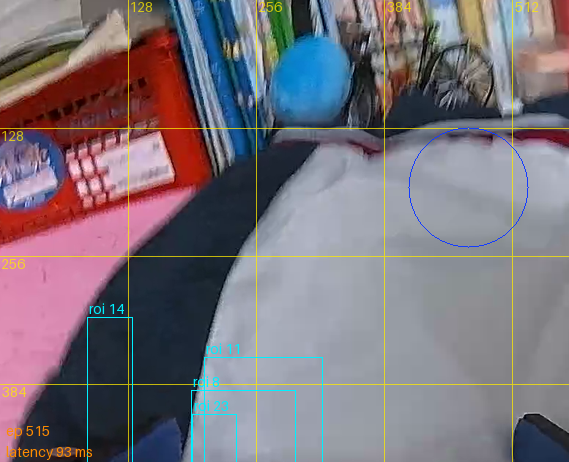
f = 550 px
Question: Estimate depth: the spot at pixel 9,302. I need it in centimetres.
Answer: Roughly 34.9 cm.

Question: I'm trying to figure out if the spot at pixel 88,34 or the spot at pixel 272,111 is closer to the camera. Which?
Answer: The spot at pixel 88,34.

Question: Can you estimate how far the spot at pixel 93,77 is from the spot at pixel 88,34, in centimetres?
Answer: Roughly 7.6 cm.

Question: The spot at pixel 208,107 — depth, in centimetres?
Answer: Roughly 45.9 cm.

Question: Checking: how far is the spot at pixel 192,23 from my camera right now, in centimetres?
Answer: Roughly 43.3 cm.

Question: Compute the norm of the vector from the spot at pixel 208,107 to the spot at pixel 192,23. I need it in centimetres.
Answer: Roughly 7.5 cm.

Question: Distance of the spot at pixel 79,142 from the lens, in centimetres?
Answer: Roughly 46.6 cm.

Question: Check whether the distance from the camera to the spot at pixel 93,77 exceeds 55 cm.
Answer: No.

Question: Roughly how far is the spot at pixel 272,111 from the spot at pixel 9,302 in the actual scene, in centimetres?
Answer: Roughly 25.5 cm.

